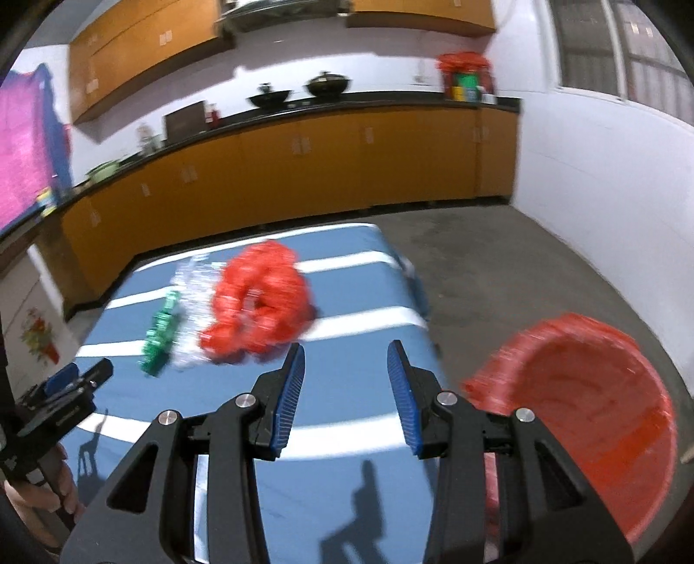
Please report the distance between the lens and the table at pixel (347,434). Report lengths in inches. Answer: 7.5 inches, roughly.
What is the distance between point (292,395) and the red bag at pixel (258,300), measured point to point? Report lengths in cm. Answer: 19.9 centimeters
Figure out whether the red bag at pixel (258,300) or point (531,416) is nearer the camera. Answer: The nearer one is point (531,416).
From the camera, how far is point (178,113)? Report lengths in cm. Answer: Maybe 150.2 centimeters.
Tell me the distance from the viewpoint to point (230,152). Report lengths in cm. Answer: 136.7 centimeters or so.
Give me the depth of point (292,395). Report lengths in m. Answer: About 0.092 meters.
